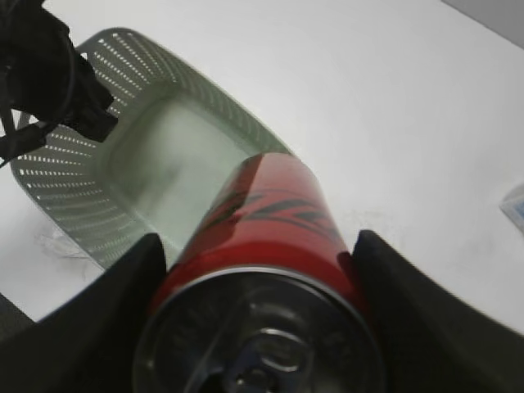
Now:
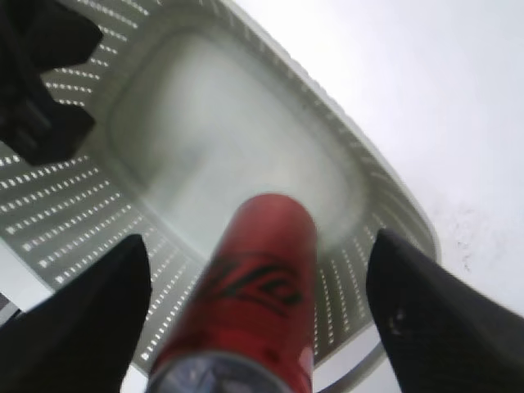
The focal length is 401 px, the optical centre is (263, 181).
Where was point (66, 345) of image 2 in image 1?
on the gripper
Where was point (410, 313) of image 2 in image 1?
on the gripper
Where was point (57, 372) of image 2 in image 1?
on the gripper
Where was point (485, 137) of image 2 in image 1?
[379, 166]
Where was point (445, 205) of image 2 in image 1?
[359, 214]
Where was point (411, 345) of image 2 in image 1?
on the gripper
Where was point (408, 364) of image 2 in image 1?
on the gripper
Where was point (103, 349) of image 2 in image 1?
on the gripper
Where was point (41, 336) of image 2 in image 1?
on the gripper
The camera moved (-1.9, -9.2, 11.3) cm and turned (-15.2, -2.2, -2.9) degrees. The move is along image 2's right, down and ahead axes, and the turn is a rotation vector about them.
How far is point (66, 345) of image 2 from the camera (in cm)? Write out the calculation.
Same point in image 1: it moves with the camera, so can't triangulate
Depth by eye ≈ 7.2 cm
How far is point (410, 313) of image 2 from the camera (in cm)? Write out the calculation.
Same point in image 1: it moves with the camera, so can't triangulate
Depth by eye ≈ 9.4 cm
